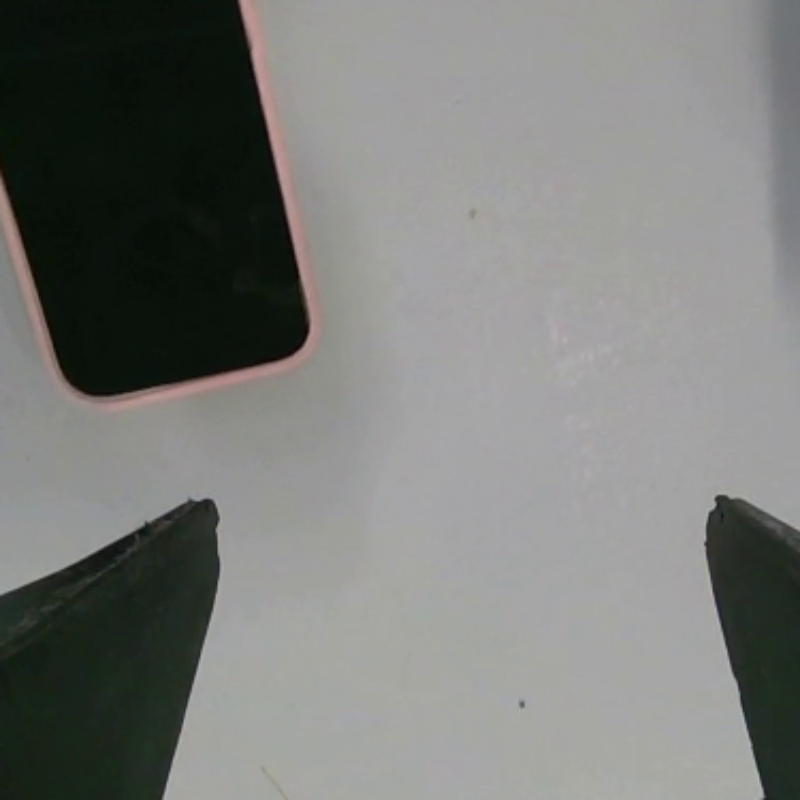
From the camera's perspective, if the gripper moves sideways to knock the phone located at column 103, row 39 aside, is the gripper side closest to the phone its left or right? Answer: Left.
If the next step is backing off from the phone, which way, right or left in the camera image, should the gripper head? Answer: Right.
